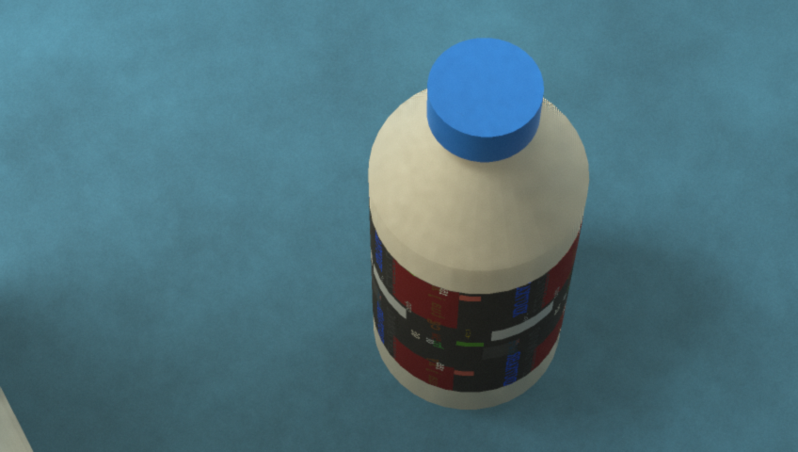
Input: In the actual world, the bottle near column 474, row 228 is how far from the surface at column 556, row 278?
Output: 4.5 centimetres
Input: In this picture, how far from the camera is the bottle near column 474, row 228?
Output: 47.1 centimetres
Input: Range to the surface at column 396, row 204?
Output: 48.0 centimetres
